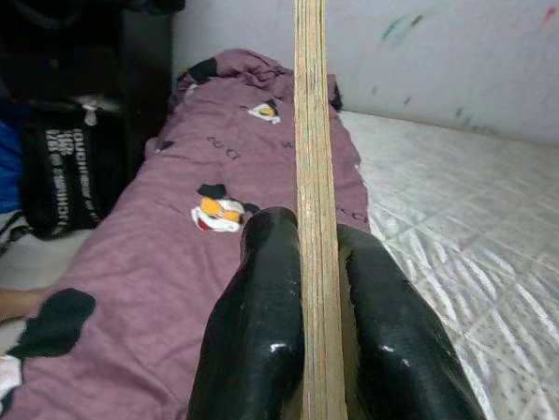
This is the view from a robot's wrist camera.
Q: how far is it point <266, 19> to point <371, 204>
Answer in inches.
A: About 28.9 inches.
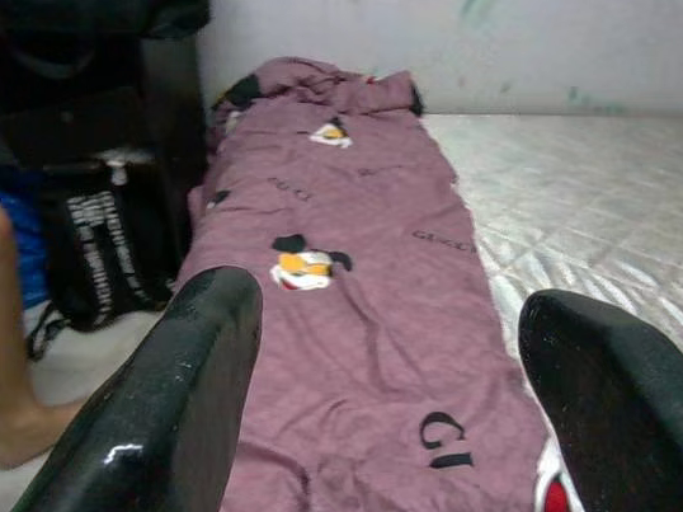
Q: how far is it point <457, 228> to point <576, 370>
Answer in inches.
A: About 29.9 inches.
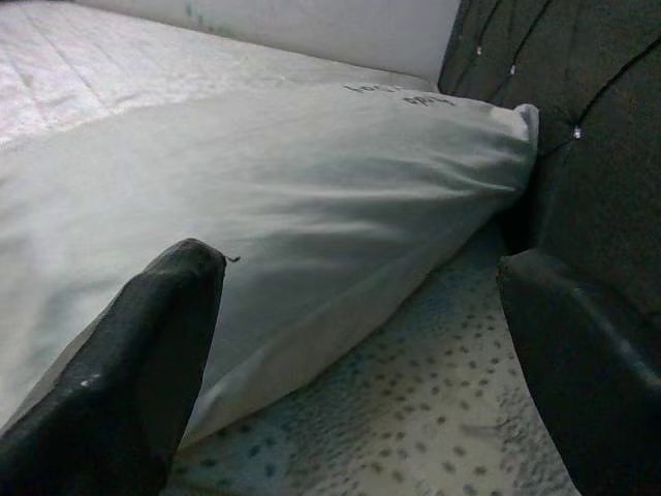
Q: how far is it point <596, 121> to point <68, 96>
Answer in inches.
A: About 31.7 inches.
